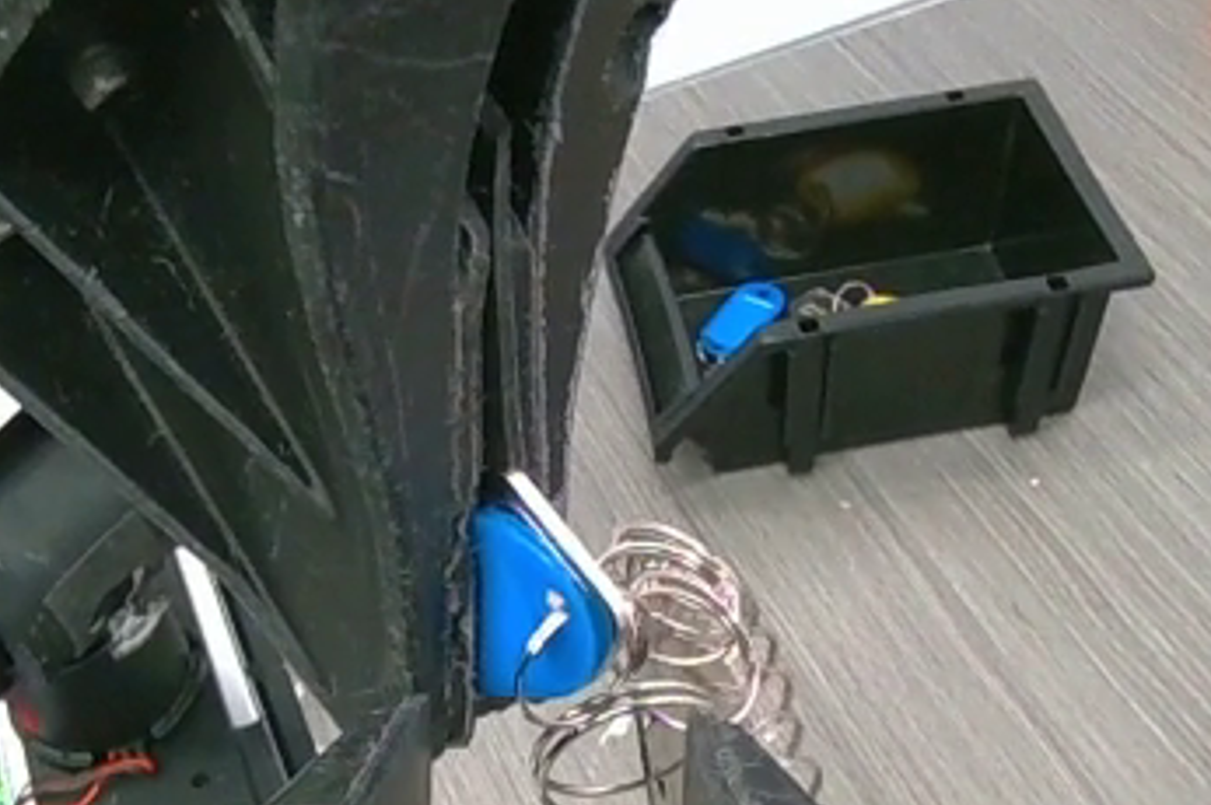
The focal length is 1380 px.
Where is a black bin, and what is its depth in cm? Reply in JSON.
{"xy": [957, 201], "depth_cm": 57.2}
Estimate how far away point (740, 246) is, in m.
0.580
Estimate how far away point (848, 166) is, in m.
0.552
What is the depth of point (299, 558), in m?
0.146
